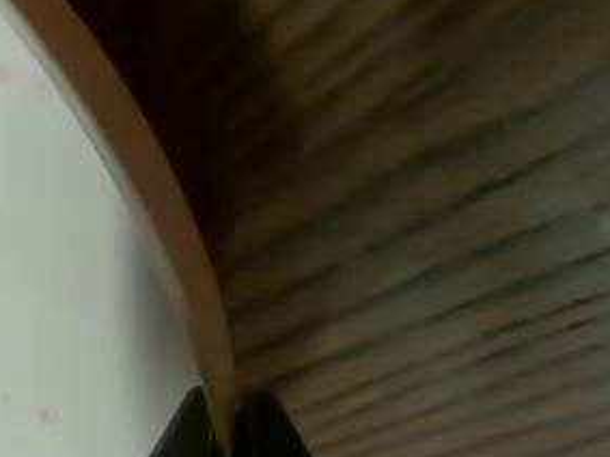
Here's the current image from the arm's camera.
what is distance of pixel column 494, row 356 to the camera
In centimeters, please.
12.6 centimeters.

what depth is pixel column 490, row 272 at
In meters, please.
0.117 meters.

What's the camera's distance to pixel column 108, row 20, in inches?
4.0 inches.

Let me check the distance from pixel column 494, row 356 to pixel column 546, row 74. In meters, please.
0.052 meters.

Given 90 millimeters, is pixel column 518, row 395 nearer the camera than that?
No.

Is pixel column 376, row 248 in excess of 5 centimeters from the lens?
Yes.

